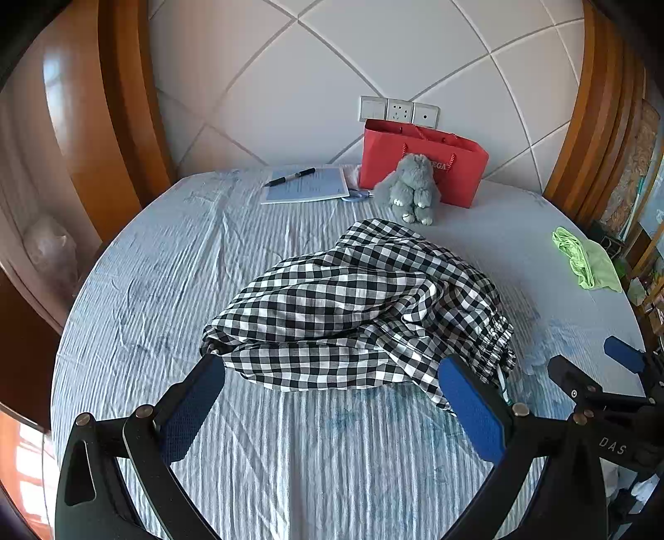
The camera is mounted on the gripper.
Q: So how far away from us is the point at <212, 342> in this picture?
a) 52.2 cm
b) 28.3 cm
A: b
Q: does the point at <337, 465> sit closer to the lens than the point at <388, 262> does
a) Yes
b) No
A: a
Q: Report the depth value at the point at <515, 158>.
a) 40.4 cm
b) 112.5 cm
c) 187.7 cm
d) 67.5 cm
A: d
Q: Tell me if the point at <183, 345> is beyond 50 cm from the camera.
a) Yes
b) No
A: b
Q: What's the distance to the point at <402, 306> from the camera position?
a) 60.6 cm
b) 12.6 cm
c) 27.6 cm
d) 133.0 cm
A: c
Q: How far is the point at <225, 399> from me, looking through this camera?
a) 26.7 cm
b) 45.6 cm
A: a
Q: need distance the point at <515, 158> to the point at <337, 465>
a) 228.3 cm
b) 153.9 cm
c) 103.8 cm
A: c
